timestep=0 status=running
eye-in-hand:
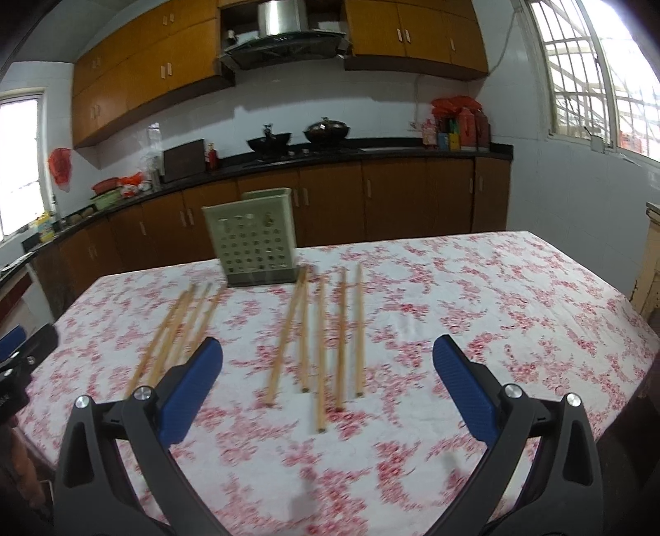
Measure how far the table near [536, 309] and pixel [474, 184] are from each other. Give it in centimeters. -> 153.1
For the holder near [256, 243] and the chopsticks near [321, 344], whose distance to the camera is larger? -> holder
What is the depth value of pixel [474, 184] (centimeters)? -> 147.1
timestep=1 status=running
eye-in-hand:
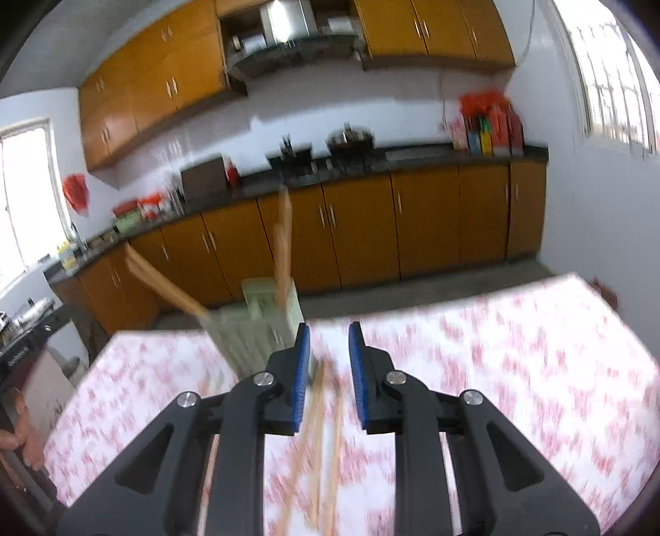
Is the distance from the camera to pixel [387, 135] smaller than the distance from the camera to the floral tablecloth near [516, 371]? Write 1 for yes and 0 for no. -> 0
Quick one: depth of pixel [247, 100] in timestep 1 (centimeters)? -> 154.5
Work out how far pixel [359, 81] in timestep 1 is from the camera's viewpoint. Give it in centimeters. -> 146.8
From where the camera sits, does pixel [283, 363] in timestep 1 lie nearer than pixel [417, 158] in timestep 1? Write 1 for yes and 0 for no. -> 1
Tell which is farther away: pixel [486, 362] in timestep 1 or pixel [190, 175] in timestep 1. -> pixel [190, 175] in timestep 1
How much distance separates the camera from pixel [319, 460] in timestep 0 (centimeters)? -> 15.8
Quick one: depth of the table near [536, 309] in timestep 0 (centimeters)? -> 27.0
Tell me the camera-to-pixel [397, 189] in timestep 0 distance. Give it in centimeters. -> 147.3
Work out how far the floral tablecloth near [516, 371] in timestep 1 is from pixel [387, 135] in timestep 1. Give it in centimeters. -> 179.1
